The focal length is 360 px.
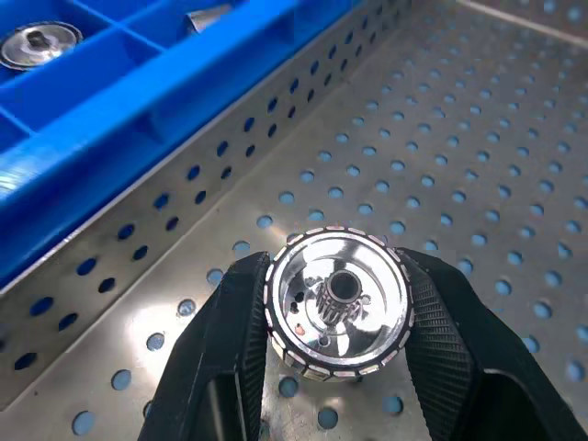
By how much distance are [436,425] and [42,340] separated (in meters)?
0.12

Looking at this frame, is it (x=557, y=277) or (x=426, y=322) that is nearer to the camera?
(x=426, y=322)

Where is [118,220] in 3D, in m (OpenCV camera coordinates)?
(-0.057, 0.000, 0.121)

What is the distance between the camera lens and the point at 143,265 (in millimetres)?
146

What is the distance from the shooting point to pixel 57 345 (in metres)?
0.13

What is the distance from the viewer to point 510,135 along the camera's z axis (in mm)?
206

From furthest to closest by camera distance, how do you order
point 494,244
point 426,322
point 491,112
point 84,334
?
point 491,112
point 494,244
point 84,334
point 426,322

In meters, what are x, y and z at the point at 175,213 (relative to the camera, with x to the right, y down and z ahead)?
(-0.046, -0.002, 0.146)

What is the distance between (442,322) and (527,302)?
10.7 cm

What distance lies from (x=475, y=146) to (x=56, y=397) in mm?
222

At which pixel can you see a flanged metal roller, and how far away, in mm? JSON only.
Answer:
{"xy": [336, 302], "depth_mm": 82}

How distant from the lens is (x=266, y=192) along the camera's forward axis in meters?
0.17

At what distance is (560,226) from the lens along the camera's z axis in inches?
6.82

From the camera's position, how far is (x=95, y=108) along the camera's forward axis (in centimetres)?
10.4

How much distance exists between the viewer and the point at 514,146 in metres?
0.20

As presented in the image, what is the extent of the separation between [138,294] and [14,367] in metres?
0.04

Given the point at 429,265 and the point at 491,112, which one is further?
the point at 491,112

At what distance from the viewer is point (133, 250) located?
0.447 feet
